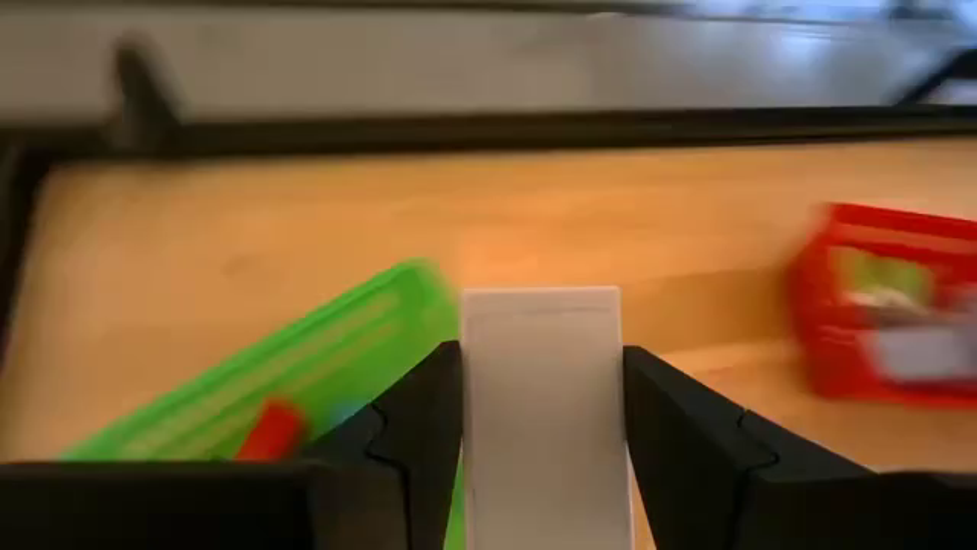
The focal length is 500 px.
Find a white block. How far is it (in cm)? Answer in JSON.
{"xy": [547, 483], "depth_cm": 9.6}
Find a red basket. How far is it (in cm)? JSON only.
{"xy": [924, 239], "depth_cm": 29.7}
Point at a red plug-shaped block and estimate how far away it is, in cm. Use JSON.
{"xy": [277, 436], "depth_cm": 19.9}
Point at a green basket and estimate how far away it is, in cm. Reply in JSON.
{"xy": [327, 364], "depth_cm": 23.1}
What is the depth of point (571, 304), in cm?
10.3
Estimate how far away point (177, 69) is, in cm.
129.1
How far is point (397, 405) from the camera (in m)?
0.075
